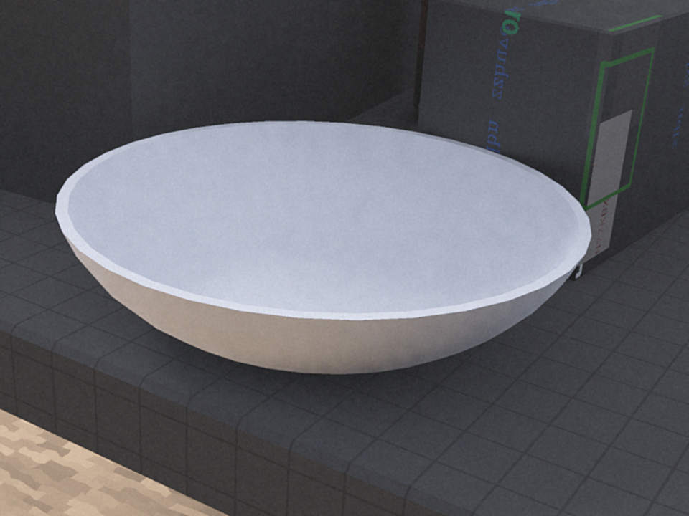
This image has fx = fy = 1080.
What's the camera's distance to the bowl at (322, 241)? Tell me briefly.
34.1 cm from the camera.
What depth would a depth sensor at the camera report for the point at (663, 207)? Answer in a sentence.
It's 37.8 cm away.
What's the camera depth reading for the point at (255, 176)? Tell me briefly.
About 34.9 cm from the camera.
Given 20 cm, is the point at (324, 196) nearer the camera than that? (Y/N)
N
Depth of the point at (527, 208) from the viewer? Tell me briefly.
Close to 31.9 cm.
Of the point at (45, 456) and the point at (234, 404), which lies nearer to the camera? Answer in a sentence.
The point at (234, 404) is the nearer one.
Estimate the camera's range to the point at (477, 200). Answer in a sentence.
That's 33.5 cm.
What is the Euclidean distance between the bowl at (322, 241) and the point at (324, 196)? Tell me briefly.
Around 1.8 cm, point to point.
